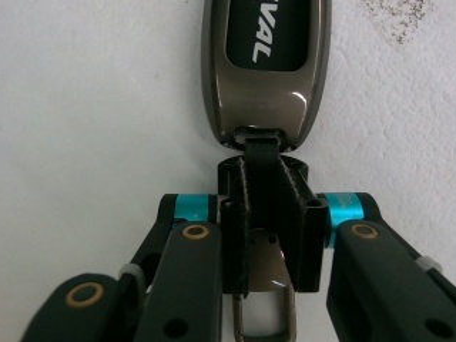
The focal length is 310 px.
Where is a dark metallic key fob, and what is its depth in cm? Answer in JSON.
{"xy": [267, 64], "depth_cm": 8.7}
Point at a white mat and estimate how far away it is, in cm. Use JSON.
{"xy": [33, 107], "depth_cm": 11.1}
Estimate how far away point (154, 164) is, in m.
0.111
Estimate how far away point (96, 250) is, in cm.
11.0
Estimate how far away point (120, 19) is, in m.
0.113
